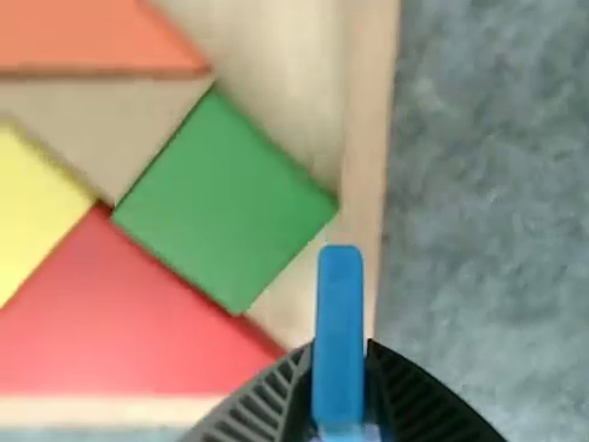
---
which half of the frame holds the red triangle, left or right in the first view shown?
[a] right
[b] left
b

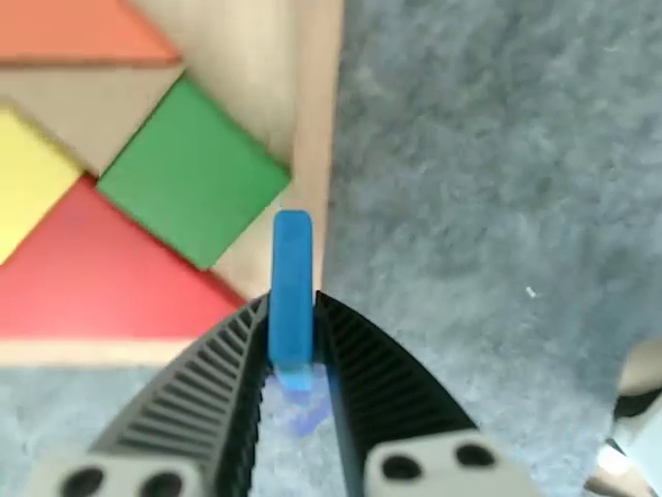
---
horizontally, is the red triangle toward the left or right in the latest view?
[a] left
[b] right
a

